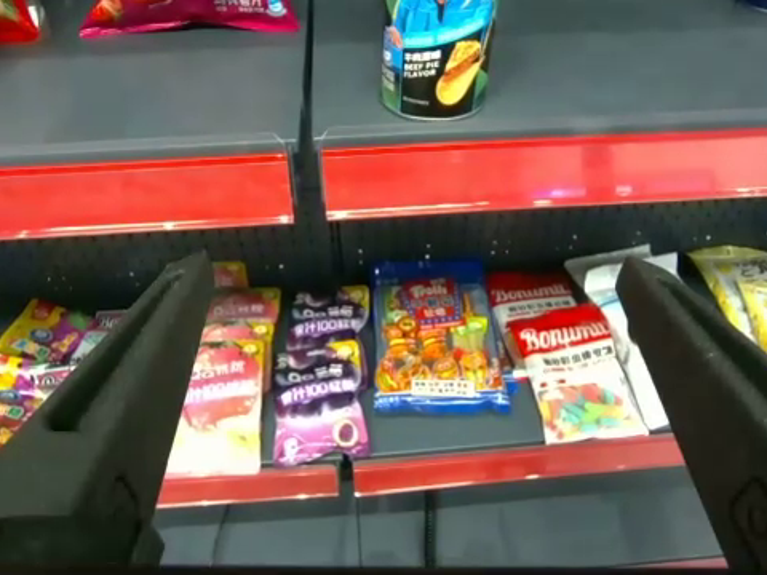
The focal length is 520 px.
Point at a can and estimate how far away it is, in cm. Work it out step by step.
Position in the image: (438, 31)
Opposite edges: (383, 58), (490, 60)
Size in pixels = sqrt((490 - 383)^2 + (60 - 58)^2) = 107 px
Actual size ≈ 6.0 cm
Depth = focal length * actual size / size in pixels = 520 * 6.0 / 107 = 29.2 cm
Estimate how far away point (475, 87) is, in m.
0.29
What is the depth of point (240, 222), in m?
0.29
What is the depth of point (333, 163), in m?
0.29
